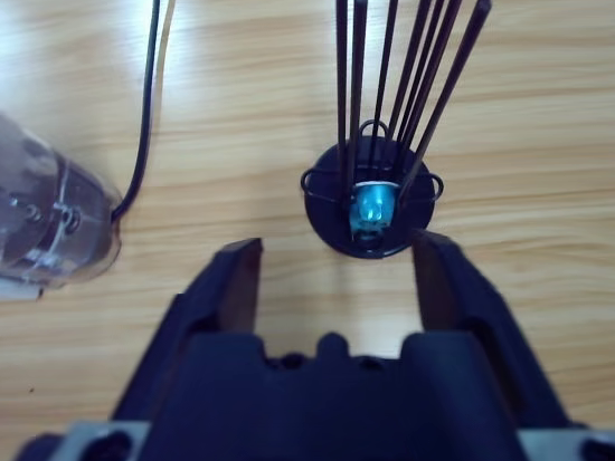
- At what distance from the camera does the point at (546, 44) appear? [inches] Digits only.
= 12
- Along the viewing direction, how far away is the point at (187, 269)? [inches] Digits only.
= 11
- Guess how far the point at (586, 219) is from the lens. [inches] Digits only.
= 10
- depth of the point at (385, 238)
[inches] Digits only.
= 10
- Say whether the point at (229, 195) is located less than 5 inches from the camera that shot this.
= No
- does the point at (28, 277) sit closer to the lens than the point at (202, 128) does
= Yes
